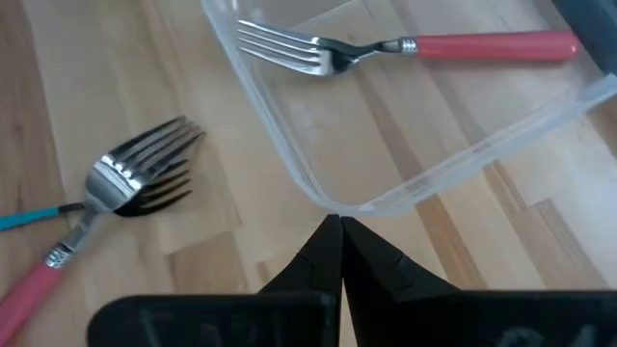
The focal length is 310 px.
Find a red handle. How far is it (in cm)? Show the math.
Position in the image: (549, 46)
Edge pixels: (417, 46), (578, 46)
Size in the image = 578 - 417 = 161 px
Real size ≈ 9.5 cm
Depth = focal length · real size / size in the image = 310 · 9.5 / 161 = 18.3 cm
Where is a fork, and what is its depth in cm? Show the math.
Position in the image: (318, 56)
Edge pixels: (240, 46), (572, 57)
Size in the image = √((572 - 240)² + (57 - 46)²) = 332 px
Real size ≈ 20.0 cm
Depth = focal length · real size / size in the image = 310 · 20.0 / 332 = 18.7 cm
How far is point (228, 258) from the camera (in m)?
0.166
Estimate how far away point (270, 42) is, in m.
0.188
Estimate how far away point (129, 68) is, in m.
0.194
